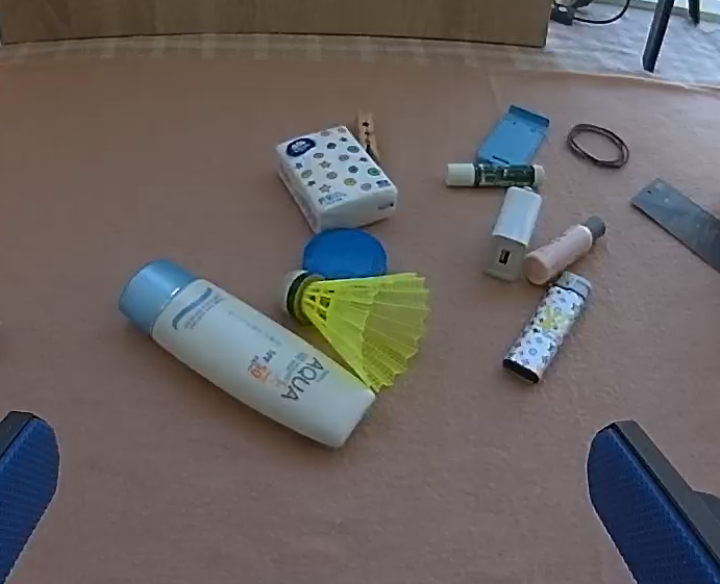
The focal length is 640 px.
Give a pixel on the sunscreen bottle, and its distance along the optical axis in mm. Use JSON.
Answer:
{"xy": [242, 350], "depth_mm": 318}

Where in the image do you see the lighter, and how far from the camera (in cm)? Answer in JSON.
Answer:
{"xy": [546, 327], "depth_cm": 35.8}

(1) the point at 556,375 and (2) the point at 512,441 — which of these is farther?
(1) the point at 556,375

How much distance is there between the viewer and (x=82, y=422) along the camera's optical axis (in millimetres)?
311

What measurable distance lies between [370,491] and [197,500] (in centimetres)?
8.3

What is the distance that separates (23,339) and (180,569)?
0.167 metres

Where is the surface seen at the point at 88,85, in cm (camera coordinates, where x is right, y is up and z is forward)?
(-23.8, 17.8, 50.5)

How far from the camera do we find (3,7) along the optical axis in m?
0.527

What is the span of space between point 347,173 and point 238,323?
0.436 feet

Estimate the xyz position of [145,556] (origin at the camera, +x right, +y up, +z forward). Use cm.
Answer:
(-9.8, -12.6, 27.1)

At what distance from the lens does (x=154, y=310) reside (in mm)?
330

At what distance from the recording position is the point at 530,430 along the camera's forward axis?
12.94 inches

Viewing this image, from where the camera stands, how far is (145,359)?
0.339 m

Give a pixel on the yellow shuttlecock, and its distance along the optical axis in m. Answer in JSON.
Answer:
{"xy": [369, 322], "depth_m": 0.320}

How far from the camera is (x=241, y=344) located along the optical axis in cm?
32.0

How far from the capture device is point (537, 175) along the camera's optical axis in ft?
1.450

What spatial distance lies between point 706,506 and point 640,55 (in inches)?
25.50

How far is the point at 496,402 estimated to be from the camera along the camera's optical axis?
33.8cm

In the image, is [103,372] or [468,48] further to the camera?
[468,48]

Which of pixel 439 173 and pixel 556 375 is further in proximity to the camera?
pixel 439 173
